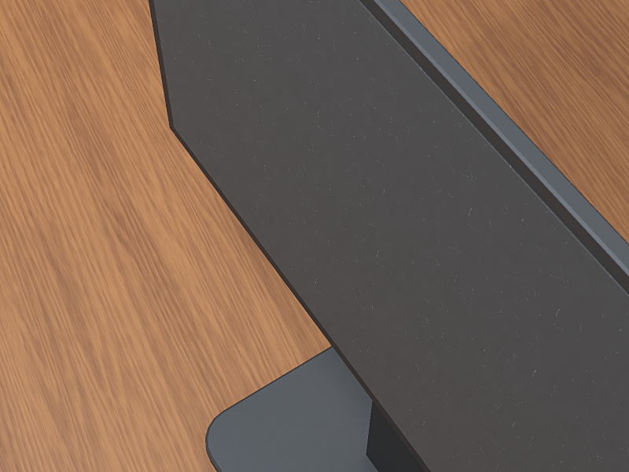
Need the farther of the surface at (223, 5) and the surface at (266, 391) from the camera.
the surface at (266, 391)

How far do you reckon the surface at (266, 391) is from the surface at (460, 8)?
40.6 centimeters

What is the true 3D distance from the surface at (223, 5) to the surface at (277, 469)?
35.1 centimeters

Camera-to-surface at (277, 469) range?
79.2 centimeters

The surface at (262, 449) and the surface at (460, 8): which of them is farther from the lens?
the surface at (460, 8)

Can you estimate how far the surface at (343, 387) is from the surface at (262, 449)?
7.4 centimeters

